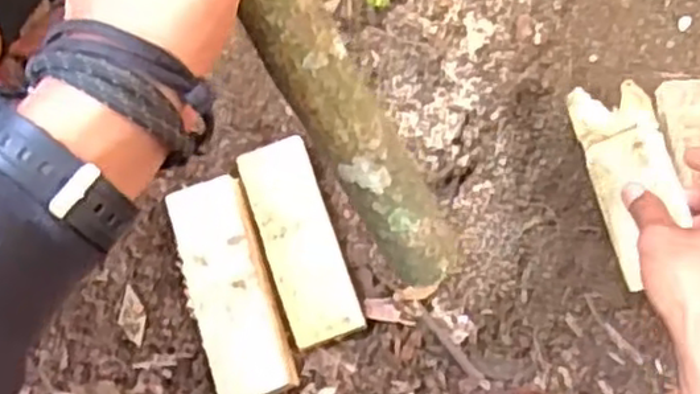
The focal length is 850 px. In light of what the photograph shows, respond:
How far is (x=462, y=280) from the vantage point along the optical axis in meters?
0.62

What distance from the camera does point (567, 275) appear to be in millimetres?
627

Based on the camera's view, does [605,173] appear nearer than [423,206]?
No

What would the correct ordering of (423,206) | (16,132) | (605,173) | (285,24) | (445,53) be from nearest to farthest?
(16,132)
(285,24)
(423,206)
(605,173)
(445,53)

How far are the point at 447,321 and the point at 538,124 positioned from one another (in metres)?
0.17

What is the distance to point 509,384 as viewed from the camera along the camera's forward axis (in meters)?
0.61

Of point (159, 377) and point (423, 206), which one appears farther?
point (159, 377)

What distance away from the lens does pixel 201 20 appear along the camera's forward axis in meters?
0.30

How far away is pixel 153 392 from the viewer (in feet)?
2.02

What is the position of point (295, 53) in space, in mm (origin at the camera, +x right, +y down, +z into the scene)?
(-23, -62, 372)

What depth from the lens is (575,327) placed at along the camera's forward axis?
0.62 meters

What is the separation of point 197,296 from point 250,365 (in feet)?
0.21

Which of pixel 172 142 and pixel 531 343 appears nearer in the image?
pixel 172 142

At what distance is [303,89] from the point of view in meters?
0.38

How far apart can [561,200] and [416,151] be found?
0.384 ft

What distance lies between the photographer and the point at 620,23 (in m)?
0.67

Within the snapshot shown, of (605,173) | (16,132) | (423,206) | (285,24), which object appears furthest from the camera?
(605,173)

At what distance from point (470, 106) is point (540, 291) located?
0.15 meters

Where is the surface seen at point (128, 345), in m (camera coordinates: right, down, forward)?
(-0.156, 0.106, 0.628)

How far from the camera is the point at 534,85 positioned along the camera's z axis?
2.152 feet

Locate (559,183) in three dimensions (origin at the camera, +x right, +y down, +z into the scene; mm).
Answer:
(161, -11, 643)

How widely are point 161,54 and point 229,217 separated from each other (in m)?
0.33
